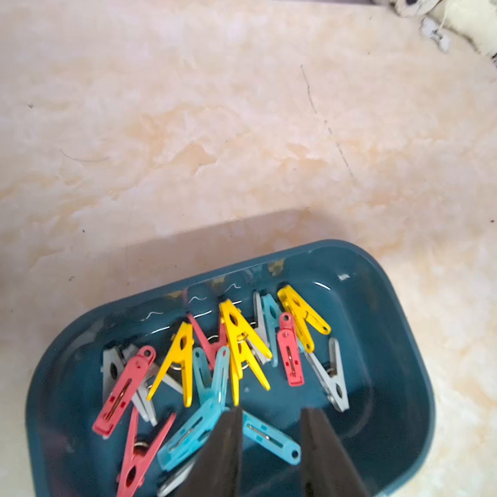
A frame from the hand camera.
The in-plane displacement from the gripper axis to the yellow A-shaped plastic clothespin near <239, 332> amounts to 0.9 inches to the left and 2.5 inches down.
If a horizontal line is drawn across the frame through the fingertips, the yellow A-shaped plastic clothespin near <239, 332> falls above it.
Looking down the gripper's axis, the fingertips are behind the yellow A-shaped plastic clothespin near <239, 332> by 4.6 inches.
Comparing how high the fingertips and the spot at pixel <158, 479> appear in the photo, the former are higher.
